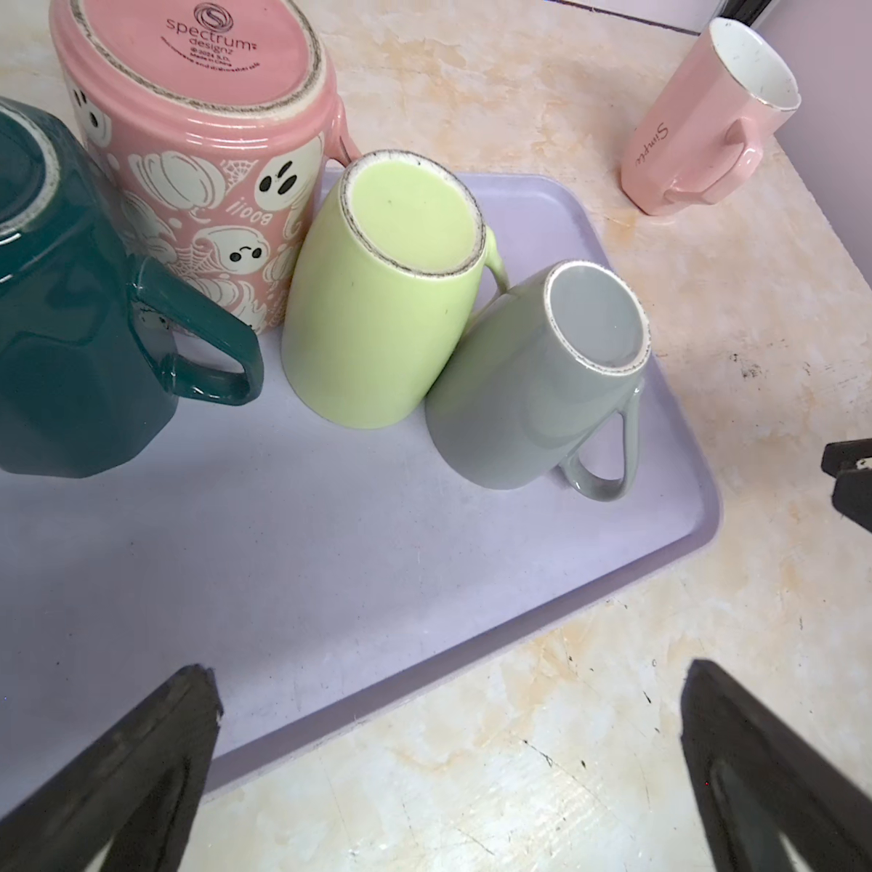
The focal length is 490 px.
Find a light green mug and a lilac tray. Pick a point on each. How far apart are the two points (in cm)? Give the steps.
Light green mug: pixel (382, 301), depth ≈ 17.5 cm
Lilac tray: pixel (267, 573), depth ≈ 21.1 cm
Offset across the image ≈ 11.6 cm
Depth offset = 21.1 − 17.5 = 3.6 cm
Straight-line distance = √(offset across the image² + depth offset²) = √(11.6² + 3.6²) = 12.1 cm
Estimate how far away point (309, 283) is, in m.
0.192
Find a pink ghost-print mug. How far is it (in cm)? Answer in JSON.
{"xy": [200, 151], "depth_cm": 14.9}
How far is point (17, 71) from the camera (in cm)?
25.7
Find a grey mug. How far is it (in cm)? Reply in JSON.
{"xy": [541, 377], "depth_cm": 19.5}
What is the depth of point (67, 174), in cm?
12.8
